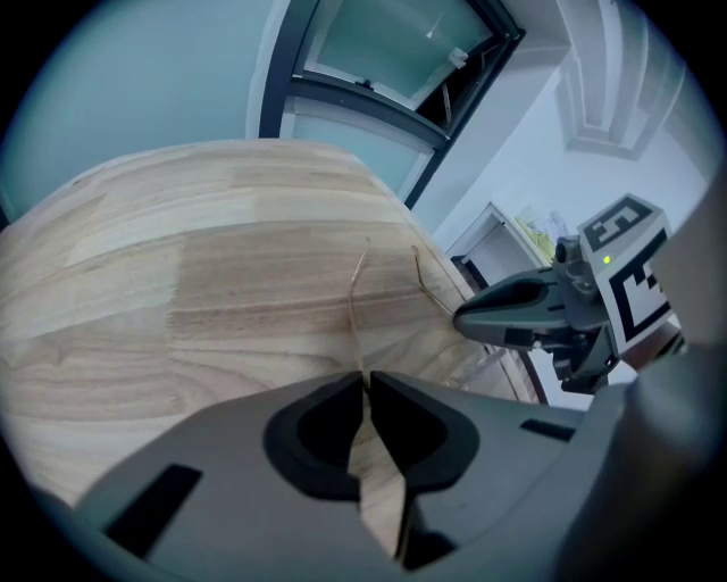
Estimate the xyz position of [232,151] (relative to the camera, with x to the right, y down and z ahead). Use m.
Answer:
(-0.233, -0.248, 0.211)

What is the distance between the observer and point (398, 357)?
0.128m

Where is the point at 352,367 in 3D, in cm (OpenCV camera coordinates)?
(-0.7, 5.4, 11.2)

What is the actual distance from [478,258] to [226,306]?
2044 mm

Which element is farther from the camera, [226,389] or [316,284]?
[316,284]

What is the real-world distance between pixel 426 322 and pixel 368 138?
884 millimetres

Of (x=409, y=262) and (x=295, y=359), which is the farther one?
(x=409, y=262)

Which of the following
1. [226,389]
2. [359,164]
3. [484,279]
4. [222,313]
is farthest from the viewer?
[484,279]

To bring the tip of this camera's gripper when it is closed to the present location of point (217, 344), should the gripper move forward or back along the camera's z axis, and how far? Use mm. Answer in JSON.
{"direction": "back", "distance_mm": 24}

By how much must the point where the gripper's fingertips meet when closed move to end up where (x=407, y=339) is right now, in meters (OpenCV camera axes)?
(0.030, -0.011, 0.030)

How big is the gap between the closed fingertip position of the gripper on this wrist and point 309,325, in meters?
0.054

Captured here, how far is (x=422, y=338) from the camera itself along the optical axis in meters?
0.147

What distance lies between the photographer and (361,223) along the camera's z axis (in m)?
0.209

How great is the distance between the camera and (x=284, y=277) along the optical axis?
0.129 meters

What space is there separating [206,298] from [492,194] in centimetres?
136.9

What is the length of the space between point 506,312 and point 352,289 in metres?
0.134

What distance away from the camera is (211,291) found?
100mm

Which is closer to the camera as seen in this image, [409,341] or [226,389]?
[226,389]

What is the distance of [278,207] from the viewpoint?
17.1 centimetres

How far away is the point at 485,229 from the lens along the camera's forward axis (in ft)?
4.383

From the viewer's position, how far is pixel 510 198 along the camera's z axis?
983 mm

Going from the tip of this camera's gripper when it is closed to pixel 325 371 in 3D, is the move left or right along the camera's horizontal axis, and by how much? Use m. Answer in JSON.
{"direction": "left", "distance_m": 0.032}

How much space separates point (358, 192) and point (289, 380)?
272 mm

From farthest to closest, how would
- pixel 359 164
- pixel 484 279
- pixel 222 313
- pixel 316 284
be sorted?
pixel 484 279 → pixel 359 164 → pixel 316 284 → pixel 222 313

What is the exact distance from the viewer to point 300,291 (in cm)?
12.8

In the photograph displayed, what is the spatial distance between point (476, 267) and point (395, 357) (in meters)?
1.963

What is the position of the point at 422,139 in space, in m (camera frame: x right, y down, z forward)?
(0.301, -0.764, 0.673)
